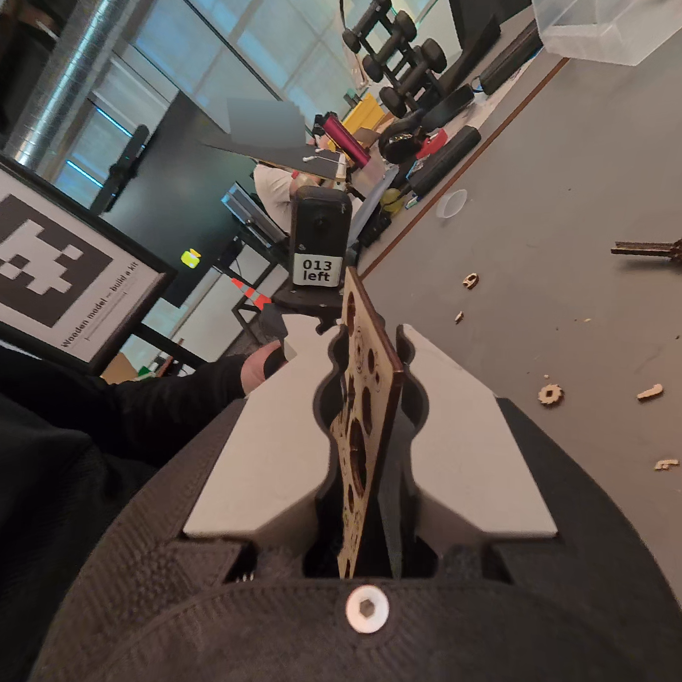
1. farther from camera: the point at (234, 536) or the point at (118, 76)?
point at (118, 76)
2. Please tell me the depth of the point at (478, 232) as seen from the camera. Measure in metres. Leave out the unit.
0.41
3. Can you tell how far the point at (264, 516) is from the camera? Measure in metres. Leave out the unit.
0.06
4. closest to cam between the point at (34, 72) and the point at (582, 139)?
point at (582, 139)
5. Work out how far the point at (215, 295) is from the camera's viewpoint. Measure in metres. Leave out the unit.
4.55
